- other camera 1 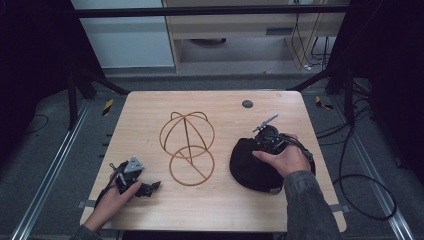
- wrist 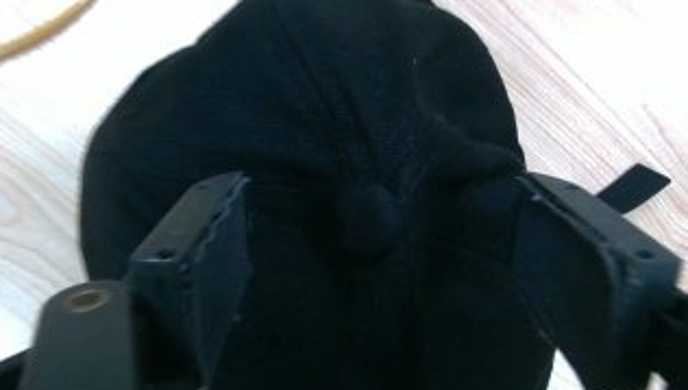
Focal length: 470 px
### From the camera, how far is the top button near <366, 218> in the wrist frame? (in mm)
Roughly 97 mm from the viewpoint.

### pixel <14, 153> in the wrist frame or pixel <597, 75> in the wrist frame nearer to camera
Pixel <14, 153> in the wrist frame is the nearer one.

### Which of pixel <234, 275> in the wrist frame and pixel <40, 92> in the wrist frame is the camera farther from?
Pixel <40, 92> in the wrist frame, it's more distant.

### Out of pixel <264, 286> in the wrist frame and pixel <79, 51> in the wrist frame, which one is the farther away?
Pixel <79, 51> in the wrist frame, by depth.

